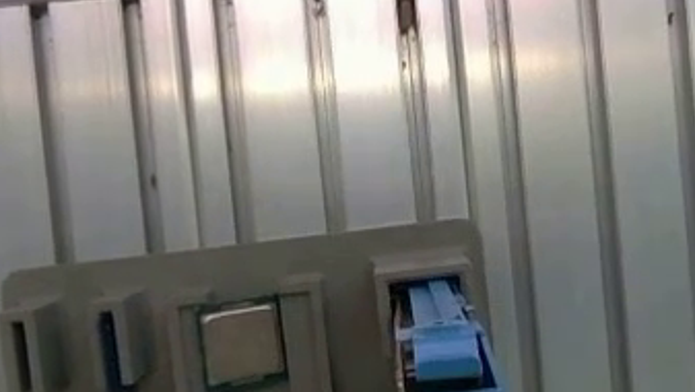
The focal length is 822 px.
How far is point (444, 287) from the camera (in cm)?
30.3
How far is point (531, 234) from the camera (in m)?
0.36
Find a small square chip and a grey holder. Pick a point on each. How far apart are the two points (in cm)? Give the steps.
Small square chip: at (238, 343), depth ≈ 34.3 cm
Grey holder: at (347, 263), depth ≈ 35.2 cm
Gap in the image plane ≈ 5.6 cm
Depth gap = 35.2 - 34.3 = 0.9 cm
Distance = √(gap in the image plane² + depth gap²) = √(5.6² + 0.9²) = 5.7 cm
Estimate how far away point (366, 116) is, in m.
0.36
